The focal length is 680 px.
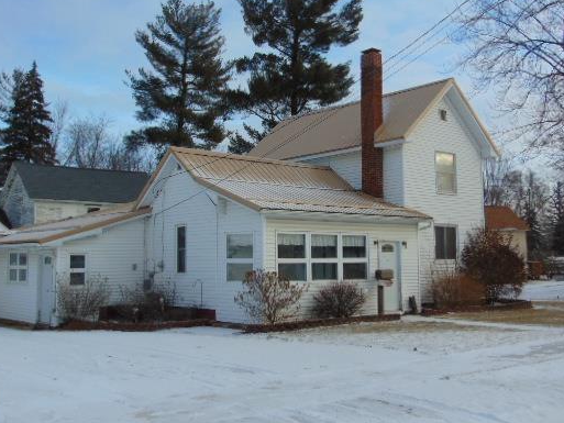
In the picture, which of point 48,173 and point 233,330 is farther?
point 48,173

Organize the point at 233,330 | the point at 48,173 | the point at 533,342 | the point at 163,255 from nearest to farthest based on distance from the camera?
the point at 533,342, the point at 233,330, the point at 163,255, the point at 48,173

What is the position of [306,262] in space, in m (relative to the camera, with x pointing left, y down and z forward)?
(-0.66, 1.37, 18.52)

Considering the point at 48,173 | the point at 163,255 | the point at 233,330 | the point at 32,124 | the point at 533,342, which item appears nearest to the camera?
the point at 533,342

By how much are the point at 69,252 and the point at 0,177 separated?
110 ft

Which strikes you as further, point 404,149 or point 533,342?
point 404,149

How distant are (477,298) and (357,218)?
6.32 m

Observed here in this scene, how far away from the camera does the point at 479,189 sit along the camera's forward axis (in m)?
25.4

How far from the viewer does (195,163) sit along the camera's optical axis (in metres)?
20.4

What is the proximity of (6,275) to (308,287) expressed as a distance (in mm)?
10688

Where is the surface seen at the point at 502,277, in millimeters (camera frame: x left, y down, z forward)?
(-7608, 2268, 23638)

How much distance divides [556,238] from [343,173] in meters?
57.7

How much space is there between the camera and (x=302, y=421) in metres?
7.61

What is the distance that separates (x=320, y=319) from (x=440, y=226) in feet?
24.4

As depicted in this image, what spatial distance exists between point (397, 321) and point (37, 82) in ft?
135

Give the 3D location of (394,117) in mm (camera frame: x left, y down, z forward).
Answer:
(-3921, -3309, 23786)

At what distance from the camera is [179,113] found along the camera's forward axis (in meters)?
42.1

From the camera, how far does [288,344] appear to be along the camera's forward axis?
46.7 ft

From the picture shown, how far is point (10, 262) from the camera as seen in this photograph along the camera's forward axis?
22.3 meters

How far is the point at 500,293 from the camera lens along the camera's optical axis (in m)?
24.6

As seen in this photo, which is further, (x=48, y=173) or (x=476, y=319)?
(x=48, y=173)

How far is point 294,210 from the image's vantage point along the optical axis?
696 inches

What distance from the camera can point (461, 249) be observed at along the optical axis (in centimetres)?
2429
